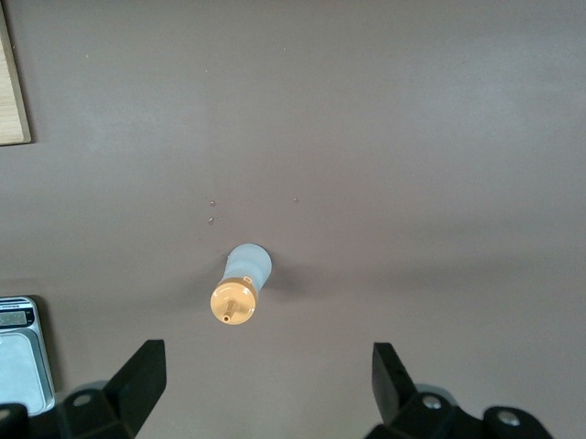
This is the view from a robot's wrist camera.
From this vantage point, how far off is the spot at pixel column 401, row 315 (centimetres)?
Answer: 58.6 cm
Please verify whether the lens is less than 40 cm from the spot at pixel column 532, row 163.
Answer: no
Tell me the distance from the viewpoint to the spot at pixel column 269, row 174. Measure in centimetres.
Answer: 54.6 cm
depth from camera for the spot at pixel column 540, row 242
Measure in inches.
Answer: 22.2 in
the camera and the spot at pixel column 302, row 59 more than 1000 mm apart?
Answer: no
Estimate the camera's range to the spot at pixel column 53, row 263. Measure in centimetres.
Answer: 57.2 cm
